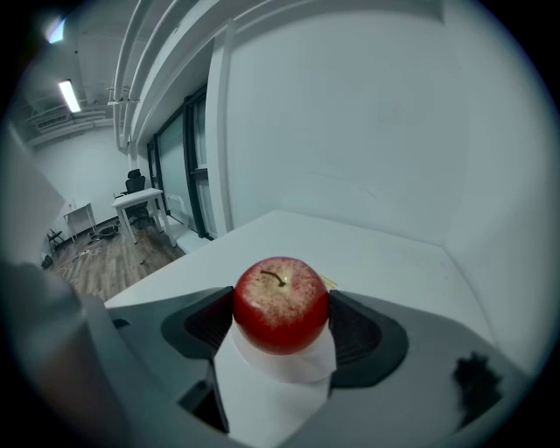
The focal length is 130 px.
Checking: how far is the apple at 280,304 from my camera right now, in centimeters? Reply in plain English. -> The apple at 280,304 is at a depth of 7.1 centimeters.
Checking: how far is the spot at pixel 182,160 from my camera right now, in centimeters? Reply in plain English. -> The spot at pixel 182,160 is at a depth of 138.6 centimeters.
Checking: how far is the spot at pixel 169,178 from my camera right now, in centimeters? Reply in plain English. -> The spot at pixel 169,178 is at a depth of 182.8 centimeters.
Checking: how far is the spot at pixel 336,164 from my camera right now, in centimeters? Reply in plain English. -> The spot at pixel 336,164 is at a depth of 37.0 centimeters.
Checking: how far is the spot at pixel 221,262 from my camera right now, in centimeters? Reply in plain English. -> The spot at pixel 221,262 is at a depth of 23.7 centimeters.
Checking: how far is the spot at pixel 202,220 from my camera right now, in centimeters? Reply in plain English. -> The spot at pixel 202,220 is at a depth of 156.2 centimeters.
